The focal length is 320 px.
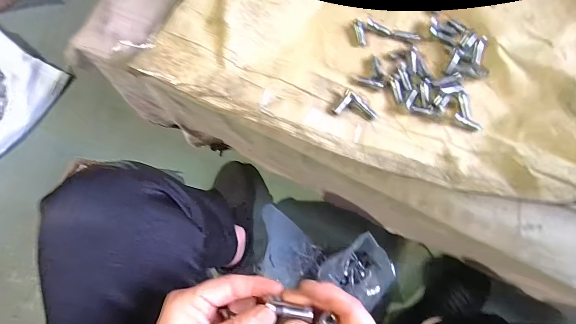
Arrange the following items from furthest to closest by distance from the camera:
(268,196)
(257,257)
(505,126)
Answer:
(268,196)
(257,257)
(505,126)

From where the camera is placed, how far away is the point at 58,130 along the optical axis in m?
0.76

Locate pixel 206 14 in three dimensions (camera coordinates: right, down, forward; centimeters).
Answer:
(-11.0, -19.8, 42.4)

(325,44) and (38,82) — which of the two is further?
(38,82)

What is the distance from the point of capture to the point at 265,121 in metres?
0.40

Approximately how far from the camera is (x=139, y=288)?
269 millimetres

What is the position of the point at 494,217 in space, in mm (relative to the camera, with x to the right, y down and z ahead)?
(260, 70, 398)

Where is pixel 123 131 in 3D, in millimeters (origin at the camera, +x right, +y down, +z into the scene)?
(-397, -75, 762)

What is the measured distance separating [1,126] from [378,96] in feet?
2.79

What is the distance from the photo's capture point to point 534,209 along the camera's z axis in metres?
0.38

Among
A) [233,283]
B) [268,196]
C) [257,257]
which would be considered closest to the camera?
[233,283]

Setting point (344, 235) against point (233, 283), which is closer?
point (233, 283)

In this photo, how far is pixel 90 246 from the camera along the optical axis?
0.825ft

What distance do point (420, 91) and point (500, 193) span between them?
159mm

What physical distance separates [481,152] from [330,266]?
0.36 metres

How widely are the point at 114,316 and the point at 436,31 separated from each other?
1.668 ft

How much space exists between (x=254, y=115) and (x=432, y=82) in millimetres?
242

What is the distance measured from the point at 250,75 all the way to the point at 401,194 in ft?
0.82

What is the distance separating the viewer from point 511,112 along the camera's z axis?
407 mm

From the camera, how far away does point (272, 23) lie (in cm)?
43.3

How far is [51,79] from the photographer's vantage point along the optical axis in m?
0.76

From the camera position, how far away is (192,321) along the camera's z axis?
22.3 centimetres

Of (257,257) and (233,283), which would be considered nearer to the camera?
(233,283)
